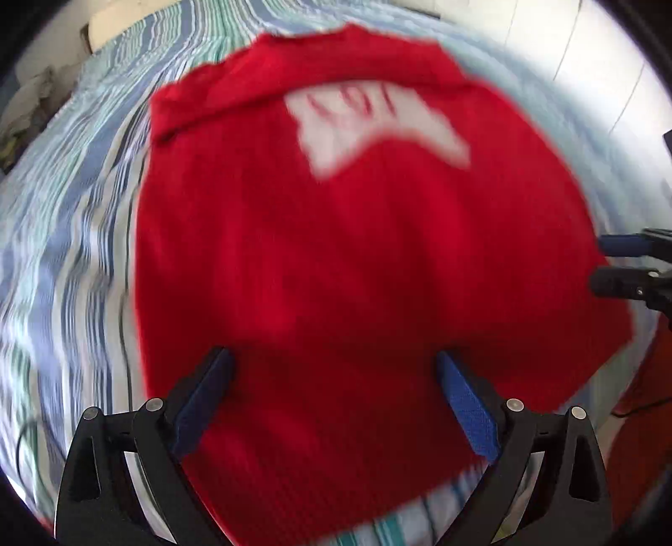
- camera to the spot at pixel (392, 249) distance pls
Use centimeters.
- About 11.5 cm.
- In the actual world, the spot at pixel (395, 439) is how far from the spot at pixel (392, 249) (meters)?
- About 0.082 m.
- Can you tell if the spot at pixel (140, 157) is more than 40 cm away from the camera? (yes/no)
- No.
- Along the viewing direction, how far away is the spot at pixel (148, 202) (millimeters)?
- About 125 mm.
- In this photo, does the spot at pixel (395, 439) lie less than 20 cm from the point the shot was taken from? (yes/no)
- Yes.
